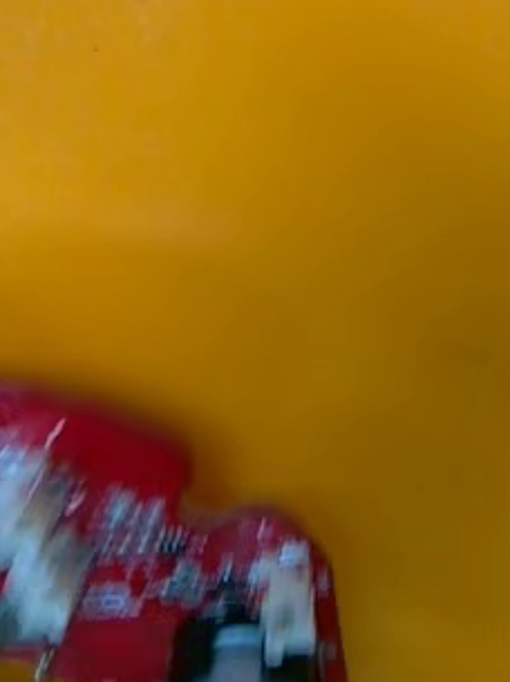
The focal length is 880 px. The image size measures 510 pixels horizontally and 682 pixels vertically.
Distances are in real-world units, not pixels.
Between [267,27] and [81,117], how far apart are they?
23mm

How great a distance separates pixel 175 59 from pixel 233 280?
26 millimetres

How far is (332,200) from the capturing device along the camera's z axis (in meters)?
0.099

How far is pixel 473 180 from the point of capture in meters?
0.097

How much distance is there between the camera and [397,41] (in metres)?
0.092

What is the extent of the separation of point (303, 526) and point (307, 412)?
0.052 ft

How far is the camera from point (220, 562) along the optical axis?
0.107 meters

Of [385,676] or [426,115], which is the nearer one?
[426,115]

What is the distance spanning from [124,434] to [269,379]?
19mm

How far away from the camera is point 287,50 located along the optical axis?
9.3 centimetres

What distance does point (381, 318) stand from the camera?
10.4 cm

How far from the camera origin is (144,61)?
0.308ft

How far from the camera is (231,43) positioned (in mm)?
93

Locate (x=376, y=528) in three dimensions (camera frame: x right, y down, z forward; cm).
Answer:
(1.6, 2.4, 11.5)

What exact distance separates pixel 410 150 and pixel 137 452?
4.6 cm

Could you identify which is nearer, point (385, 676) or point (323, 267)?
point (323, 267)

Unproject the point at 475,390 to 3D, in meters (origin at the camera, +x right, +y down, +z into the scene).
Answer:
(0.027, 0.006, 0.107)

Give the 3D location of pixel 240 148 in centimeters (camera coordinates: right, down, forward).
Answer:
(-0.2, -2.1, 9.7)

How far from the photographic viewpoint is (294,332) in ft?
0.345

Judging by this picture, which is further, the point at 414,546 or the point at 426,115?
the point at 414,546

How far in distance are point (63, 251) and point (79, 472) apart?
0.026 m
